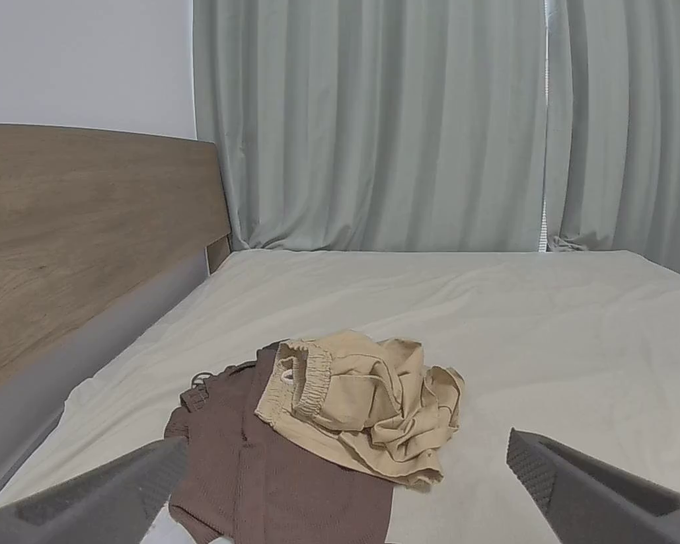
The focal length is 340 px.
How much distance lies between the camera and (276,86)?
1.285 meters

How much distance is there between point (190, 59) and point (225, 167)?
19.28 inches

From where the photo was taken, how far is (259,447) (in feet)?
1.170

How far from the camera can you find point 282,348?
53.2 cm

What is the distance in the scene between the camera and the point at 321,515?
0.306 meters

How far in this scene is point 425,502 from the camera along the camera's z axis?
357 millimetres

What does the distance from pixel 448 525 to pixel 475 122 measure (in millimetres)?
1427

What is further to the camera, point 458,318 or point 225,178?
point 225,178

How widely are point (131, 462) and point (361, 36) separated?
1493 millimetres

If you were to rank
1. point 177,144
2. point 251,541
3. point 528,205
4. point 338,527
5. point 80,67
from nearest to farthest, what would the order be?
point 251,541 → point 338,527 → point 80,67 → point 177,144 → point 528,205

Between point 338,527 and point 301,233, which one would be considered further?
point 301,233

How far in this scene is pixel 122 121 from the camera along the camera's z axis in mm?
820

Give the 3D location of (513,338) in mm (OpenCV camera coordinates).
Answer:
(390, 149, 715)

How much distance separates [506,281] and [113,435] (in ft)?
3.698

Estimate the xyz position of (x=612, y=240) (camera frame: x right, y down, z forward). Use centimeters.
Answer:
(136.8, -15.7, 143.8)

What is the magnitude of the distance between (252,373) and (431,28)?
1431mm

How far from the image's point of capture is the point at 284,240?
1.483 meters

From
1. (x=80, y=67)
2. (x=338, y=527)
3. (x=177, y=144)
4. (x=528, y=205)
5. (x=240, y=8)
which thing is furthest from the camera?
(x=528, y=205)

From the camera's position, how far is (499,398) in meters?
0.526

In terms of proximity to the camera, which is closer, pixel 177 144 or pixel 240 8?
pixel 177 144

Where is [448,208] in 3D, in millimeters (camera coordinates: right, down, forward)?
(471, -276, 1438)

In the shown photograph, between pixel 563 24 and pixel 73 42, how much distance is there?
1769mm

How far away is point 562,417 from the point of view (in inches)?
18.30
